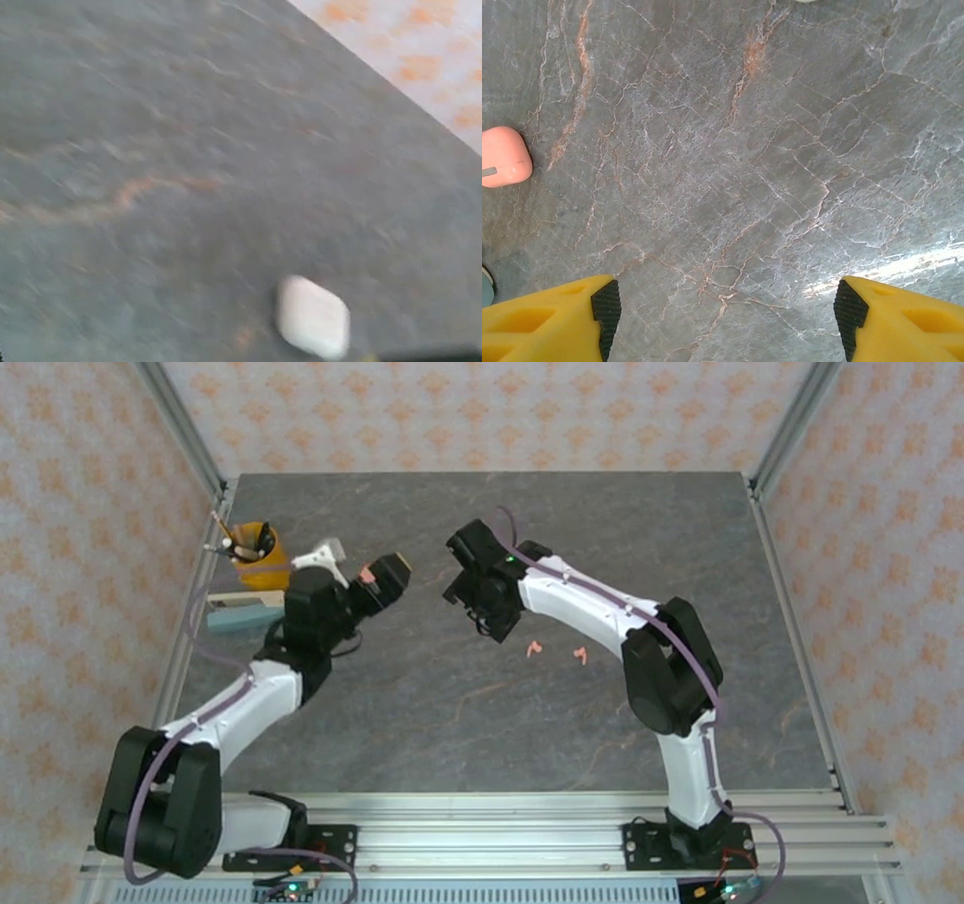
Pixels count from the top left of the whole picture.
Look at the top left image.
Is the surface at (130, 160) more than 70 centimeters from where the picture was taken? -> no
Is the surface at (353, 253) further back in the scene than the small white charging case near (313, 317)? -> yes
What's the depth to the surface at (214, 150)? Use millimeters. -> 371
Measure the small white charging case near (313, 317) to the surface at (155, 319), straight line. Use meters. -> 0.112
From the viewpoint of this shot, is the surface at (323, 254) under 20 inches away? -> yes
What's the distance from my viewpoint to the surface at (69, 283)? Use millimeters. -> 263
